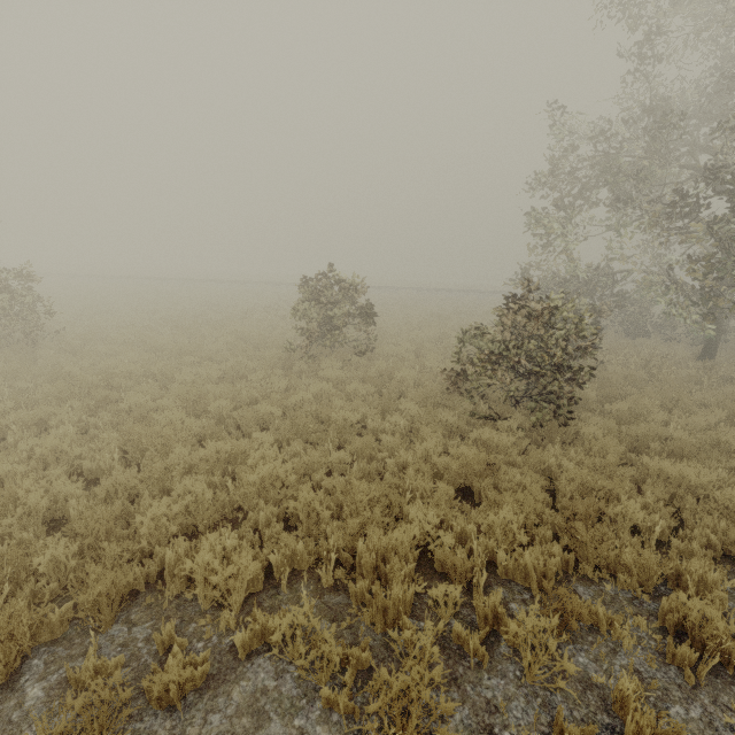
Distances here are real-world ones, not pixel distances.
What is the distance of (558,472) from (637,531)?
1.31 metres

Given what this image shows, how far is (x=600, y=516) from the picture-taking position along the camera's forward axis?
5.80 meters

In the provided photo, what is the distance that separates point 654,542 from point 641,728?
118 inches

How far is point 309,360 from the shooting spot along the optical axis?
12.1 meters

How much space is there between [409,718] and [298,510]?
2605mm

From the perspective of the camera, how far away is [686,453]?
6848mm

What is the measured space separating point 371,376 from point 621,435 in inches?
249

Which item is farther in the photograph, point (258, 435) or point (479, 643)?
point (258, 435)

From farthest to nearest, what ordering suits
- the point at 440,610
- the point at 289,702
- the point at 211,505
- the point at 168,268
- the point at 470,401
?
1. the point at 168,268
2. the point at 470,401
3. the point at 211,505
4. the point at 440,610
5. the point at 289,702

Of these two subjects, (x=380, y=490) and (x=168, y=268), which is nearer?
(x=380, y=490)

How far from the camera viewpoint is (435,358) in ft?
40.9

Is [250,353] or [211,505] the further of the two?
[250,353]

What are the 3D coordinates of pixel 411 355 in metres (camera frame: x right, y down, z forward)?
(1.62, -0.44, 13.48)

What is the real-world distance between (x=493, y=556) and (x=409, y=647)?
2.10 meters

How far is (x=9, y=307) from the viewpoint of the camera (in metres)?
12.5

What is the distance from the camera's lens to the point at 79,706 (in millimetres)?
2625

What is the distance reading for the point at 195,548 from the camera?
4.43 metres

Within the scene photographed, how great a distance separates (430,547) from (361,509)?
3.42ft

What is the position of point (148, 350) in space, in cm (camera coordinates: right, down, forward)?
(-753, -57, 1265)

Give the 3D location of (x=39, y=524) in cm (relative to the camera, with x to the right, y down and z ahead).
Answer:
(-437, 209, 490)

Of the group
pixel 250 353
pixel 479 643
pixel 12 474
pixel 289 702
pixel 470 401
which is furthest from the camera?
pixel 250 353

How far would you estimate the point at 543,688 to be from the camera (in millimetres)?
3232

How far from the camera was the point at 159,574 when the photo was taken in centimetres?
440
